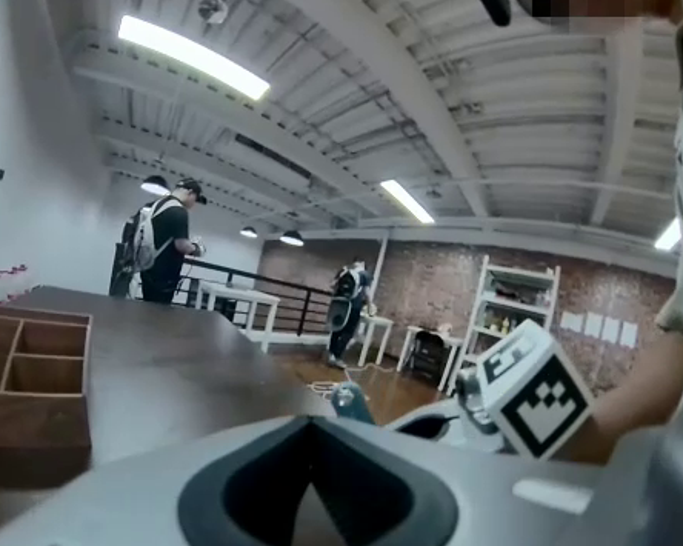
The difference in camera distance, the point at (505, 173) minus the point at (162, 217), is 1.33 m.
The depth of the point at (139, 183) is 4.02 m.
Straight-line distance, the point at (505, 173) to the point at (266, 160): 3.21 m.
Comparing the point at (180, 260) with the point at (216, 171), the nearer to the camera is the point at (180, 260).
Along the camera's viewing axis, the point at (266, 160) is 3.22 m out.
In this image, the depth of the point at (208, 351) is roughly 0.51 m.
